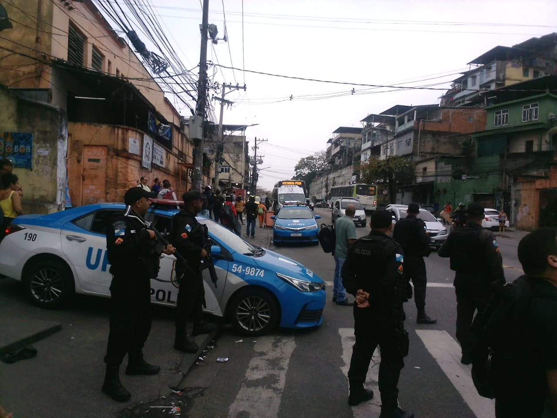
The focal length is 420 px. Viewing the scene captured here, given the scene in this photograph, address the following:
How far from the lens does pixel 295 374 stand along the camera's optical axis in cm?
454

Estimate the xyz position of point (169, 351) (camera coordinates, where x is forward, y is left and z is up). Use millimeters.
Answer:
(4938, 1298, -1691)

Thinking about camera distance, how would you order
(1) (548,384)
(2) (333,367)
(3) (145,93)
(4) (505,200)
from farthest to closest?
1. (4) (505,200)
2. (3) (145,93)
3. (2) (333,367)
4. (1) (548,384)

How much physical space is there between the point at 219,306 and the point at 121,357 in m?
1.99

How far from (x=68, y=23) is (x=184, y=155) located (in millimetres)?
13739

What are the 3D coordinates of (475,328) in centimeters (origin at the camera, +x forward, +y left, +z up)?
(243, -115, -70)

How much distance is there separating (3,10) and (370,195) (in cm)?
3865

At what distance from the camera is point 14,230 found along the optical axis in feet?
19.7

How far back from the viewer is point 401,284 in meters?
3.53

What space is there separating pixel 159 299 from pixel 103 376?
5.55 ft

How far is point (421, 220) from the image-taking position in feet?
20.9

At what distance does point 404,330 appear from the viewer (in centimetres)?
342

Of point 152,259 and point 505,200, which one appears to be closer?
point 152,259

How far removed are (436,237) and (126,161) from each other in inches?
462

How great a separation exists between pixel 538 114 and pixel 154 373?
4194 cm

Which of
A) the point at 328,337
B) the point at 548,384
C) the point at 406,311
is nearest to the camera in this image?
the point at 548,384

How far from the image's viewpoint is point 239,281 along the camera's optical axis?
5.62m

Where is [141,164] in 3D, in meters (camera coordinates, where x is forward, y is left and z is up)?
(17.00, 5.59, 1.82)

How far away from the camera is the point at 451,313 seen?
7070 mm

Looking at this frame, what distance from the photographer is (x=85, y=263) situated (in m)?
5.84

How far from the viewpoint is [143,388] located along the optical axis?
4035 mm

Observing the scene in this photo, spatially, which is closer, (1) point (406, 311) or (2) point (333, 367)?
(2) point (333, 367)

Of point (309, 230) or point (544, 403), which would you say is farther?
point (309, 230)
